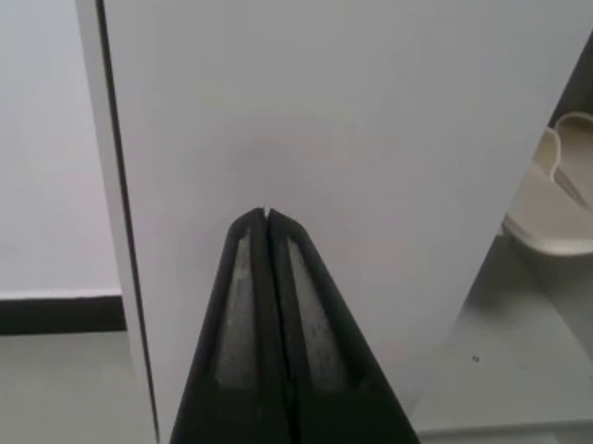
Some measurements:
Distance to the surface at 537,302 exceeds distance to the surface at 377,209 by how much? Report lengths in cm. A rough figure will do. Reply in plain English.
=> 36 cm, approximately.
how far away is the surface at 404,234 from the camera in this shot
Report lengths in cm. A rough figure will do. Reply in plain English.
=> I'd estimate 35 cm.
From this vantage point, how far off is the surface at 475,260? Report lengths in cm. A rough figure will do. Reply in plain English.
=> 38 cm.
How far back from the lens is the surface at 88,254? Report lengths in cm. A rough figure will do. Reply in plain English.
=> It's 67 cm away.
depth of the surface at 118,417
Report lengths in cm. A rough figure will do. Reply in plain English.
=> Somewhere near 65 cm.
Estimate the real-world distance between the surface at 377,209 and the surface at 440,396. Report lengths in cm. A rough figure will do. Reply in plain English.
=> About 33 cm.
